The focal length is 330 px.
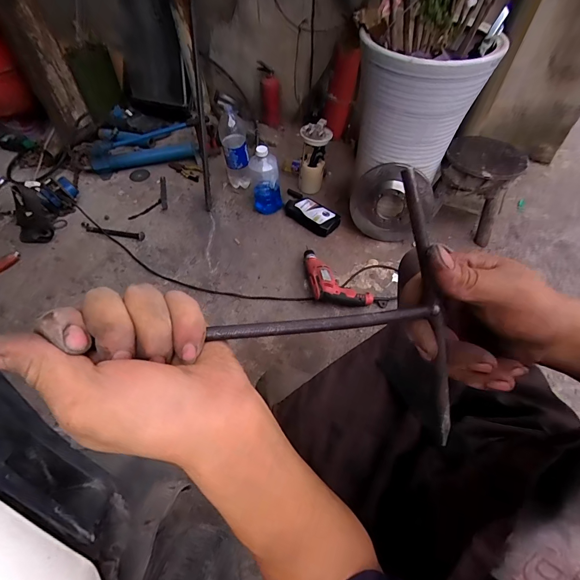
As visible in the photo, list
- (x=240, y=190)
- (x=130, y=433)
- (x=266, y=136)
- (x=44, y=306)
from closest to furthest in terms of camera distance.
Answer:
(x=130, y=433)
(x=44, y=306)
(x=240, y=190)
(x=266, y=136)

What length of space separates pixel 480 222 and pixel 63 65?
1.86 meters

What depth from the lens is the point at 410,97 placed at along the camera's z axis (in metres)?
0.92

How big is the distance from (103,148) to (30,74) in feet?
1.33

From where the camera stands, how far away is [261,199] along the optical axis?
1318 millimetres

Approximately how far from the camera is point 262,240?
1275mm

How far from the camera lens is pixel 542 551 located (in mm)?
195

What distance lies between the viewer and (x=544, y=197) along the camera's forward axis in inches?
54.27

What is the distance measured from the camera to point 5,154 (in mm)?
1658

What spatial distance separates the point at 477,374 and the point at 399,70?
2.993 ft

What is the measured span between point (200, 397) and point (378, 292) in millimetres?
1010

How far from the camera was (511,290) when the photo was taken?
0.665ft

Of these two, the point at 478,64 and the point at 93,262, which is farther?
the point at 93,262

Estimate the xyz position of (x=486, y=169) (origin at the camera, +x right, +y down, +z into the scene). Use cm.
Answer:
(63.6, -38.9, 107.6)

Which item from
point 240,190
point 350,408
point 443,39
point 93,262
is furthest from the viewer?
point 240,190

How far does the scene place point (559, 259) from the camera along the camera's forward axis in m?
1.18

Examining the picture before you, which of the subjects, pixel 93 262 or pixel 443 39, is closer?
pixel 443 39

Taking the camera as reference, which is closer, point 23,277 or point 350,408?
point 350,408

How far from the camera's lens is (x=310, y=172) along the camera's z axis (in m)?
1.36

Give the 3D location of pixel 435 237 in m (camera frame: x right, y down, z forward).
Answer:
(0.549, -0.199, 1.253)

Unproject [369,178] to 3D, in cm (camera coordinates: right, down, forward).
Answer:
(27.2, -38.5, 114.2)

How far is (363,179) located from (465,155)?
34.6 cm
